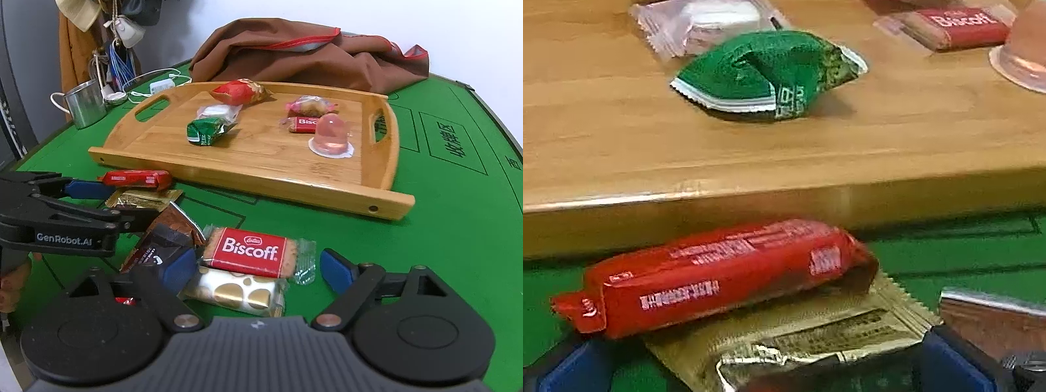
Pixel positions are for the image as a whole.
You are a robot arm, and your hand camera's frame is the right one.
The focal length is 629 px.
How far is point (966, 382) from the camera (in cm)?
11.2
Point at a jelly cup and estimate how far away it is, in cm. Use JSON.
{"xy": [1039, 49], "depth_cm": 26.9}
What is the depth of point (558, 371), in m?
0.114
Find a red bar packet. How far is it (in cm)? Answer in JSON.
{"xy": [716, 275], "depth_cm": 15.2}
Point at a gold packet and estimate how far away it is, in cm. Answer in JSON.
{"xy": [800, 351], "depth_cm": 15.5}
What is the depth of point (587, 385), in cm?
12.7
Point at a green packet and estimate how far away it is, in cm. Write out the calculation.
Location: (767, 69)
Edges: (675, 74), (860, 74)
Span in the image = 860 - 675 = 185 px
Real span ~ 7.1 cm
Distance from the camera = focal length * real span / span in the image = 629 * 7.1 / 185 = 24.1 cm
